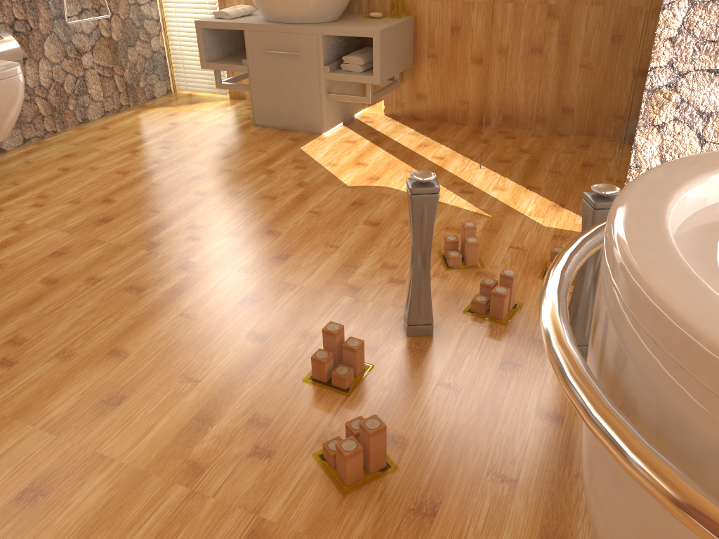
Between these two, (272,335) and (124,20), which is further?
(124,20)

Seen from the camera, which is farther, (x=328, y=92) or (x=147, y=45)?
(x=147, y=45)

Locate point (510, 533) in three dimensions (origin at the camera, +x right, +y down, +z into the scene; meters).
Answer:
(0.30, 0.52, 1.22)

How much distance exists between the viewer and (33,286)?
209 cm

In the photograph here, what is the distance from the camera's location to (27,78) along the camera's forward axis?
3.35 metres

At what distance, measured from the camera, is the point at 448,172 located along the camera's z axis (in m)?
2.95

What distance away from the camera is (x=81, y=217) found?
258 cm

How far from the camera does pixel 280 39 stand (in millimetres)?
3346

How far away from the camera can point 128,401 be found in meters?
1.58

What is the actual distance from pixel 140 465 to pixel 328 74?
8.05 feet

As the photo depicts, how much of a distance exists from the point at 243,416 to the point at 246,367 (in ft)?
0.63

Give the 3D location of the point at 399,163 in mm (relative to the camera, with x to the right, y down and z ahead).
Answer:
(199, -524, 3068)

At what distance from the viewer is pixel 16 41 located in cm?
311

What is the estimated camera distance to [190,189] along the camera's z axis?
2.82 m

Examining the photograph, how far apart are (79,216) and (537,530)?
2159 mm

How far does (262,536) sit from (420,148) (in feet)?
7.86

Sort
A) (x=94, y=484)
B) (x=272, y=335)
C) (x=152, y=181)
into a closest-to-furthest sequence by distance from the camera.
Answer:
(x=94, y=484) < (x=272, y=335) < (x=152, y=181)

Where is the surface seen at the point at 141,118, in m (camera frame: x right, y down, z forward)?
(-1.35, -0.94, 3.86)

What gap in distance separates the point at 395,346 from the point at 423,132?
6.63 ft

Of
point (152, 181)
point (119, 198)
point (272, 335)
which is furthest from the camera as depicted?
point (152, 181)

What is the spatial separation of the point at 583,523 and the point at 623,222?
0.70 meters

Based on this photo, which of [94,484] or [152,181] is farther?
[152,181]

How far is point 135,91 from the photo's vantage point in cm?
406
